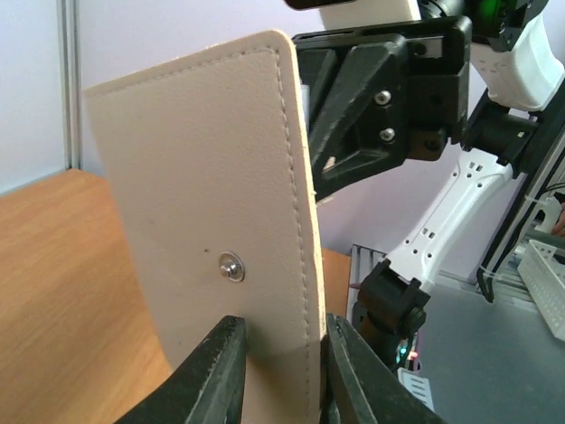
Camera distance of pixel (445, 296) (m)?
0.721 metres

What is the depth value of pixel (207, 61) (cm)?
7.6 centimetres

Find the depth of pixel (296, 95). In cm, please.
6.9 centimetres

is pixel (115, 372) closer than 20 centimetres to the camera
no

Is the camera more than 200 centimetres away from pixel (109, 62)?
no

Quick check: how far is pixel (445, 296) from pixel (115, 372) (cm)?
61.1 centimetres

